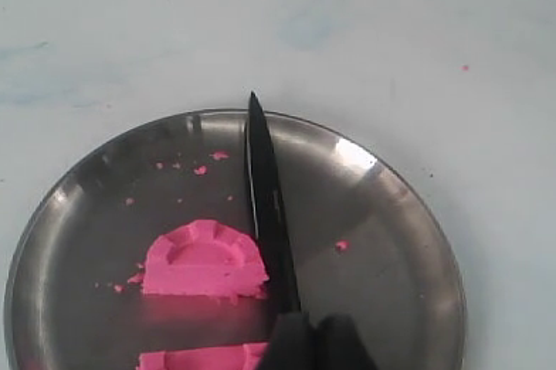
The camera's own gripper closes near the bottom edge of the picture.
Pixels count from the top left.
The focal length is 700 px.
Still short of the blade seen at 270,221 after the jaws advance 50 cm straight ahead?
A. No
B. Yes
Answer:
A
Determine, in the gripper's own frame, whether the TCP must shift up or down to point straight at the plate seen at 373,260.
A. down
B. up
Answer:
A
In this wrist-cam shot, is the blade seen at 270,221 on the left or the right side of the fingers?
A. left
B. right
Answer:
A
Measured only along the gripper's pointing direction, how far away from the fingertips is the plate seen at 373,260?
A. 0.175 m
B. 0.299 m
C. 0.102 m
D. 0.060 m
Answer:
B
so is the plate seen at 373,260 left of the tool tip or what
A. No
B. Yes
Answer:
A
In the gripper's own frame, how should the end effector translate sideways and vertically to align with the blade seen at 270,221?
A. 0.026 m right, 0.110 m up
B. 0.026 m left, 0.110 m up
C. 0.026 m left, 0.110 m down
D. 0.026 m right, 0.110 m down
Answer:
C
